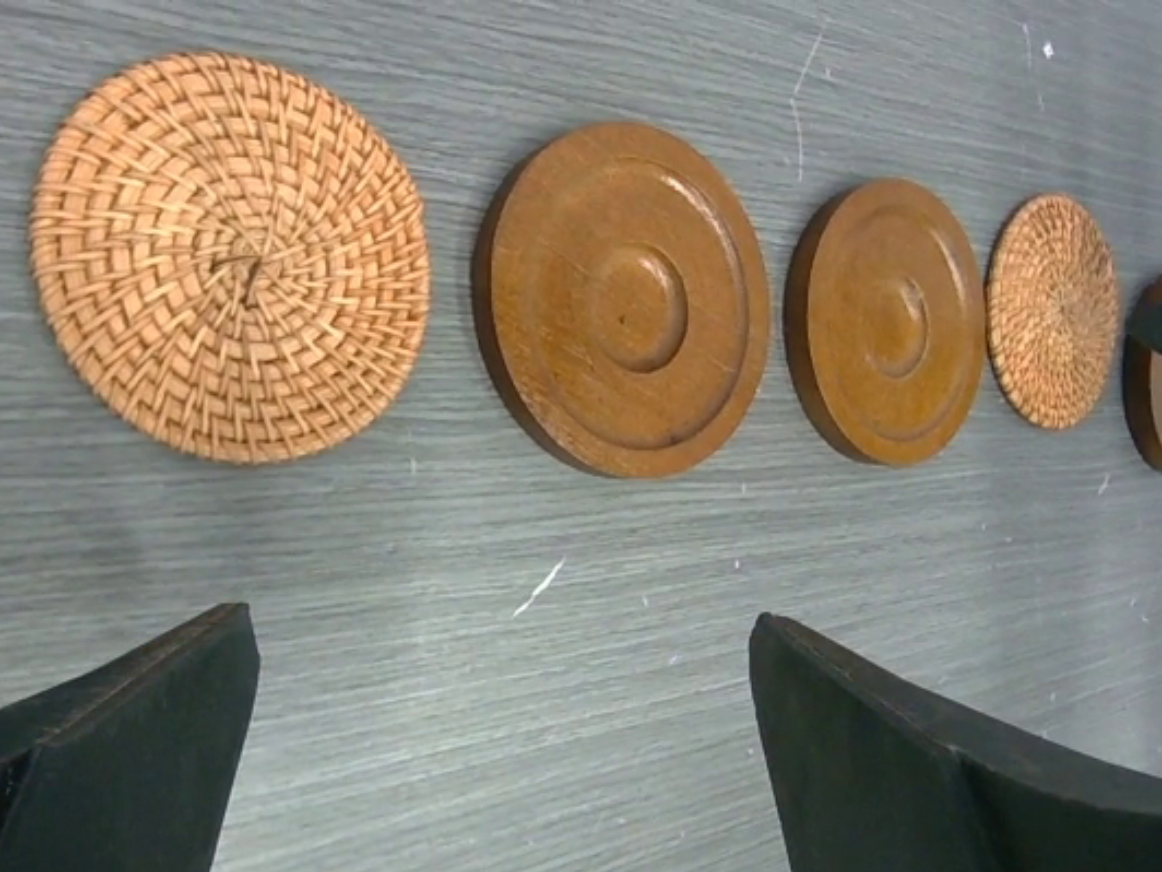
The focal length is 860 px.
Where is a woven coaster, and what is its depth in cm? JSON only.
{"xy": [234, 267], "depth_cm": 20.8}
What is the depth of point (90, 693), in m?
0.101
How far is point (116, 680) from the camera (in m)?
0.106
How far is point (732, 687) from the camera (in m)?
0.309
